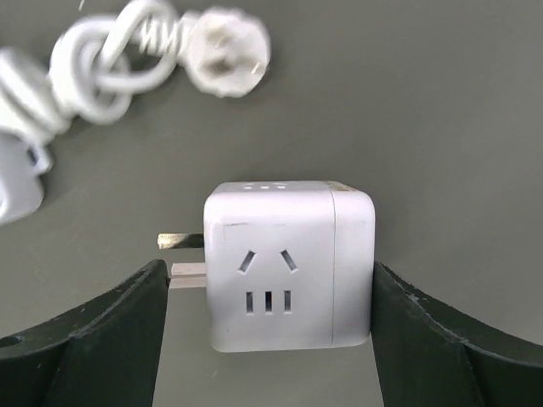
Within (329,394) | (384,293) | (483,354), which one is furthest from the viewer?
(329,394)

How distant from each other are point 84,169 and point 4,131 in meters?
0.032

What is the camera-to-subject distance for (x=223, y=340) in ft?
0.421

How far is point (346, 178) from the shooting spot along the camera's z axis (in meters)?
0.180

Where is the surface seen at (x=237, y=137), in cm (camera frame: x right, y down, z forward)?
(-1.5, -3.0, 17.6)

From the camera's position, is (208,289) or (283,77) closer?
(208,289)

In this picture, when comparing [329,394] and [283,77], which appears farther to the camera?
[329,394]

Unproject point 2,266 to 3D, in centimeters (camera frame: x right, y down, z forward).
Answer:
(-12.5, 2.9, 17.8)

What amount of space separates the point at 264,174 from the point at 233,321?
74 mm

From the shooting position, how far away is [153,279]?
4.78 inches

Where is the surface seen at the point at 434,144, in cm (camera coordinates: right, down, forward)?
(7.7, -2.8, 18.0)

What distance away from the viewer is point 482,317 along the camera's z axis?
0.631ft

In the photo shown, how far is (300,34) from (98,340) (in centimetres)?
14.6

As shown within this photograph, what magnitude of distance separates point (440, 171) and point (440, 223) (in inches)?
1.00

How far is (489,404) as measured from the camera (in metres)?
0.062

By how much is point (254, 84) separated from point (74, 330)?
0.114m

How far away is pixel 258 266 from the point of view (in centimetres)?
12.5

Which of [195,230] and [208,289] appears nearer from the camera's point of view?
[208,289]

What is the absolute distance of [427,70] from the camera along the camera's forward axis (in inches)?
6.93

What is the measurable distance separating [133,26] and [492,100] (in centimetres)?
16.0

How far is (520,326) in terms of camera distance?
194mm

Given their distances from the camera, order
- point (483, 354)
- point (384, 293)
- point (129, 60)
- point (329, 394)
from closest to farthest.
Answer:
point (483, 354) → point (384, 293) → point (129, 60) → point (329, 394)

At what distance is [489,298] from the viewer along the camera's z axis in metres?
0.191
